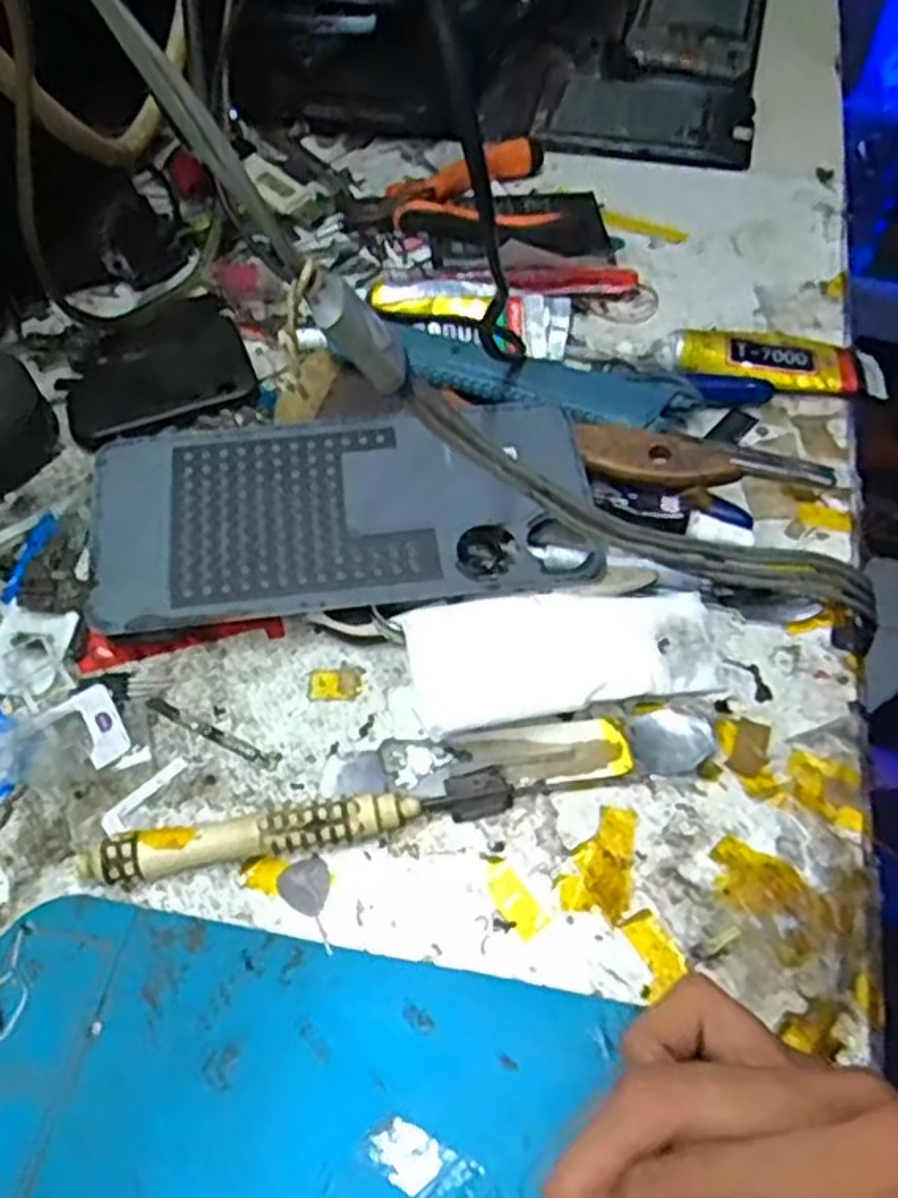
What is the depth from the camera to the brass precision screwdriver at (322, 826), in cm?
25.6
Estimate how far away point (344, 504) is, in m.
0.301
